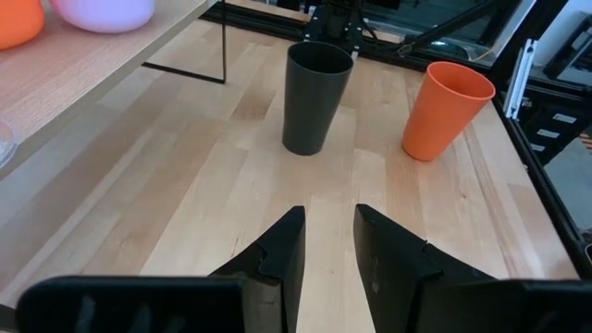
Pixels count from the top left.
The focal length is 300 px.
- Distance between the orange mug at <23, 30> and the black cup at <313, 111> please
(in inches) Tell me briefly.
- ~10.4 inches
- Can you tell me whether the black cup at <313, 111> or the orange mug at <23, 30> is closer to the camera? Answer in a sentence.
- That would be the orange mug.
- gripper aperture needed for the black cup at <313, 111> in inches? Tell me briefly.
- Something like 2.6 inches.
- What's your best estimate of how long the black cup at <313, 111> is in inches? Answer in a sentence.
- I'd say 5.6 inches.
